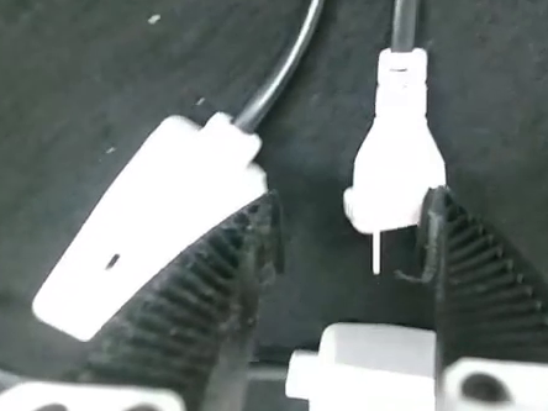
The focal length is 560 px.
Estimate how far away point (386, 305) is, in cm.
14.6
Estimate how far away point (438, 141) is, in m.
0.127
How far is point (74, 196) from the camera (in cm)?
13.0
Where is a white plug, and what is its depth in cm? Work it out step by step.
Position in the image: (400, 163)
Endpoints: (359, 151), (444, 172)
Apparent span = sqrt((444 - 359)^2 + (172 - 151)^2) = 88 px
Actual span ≈ 2.0 cm
Distance = focal length * actual span / apparent span = 560 * 2.0 / 88 = 12.7 cm
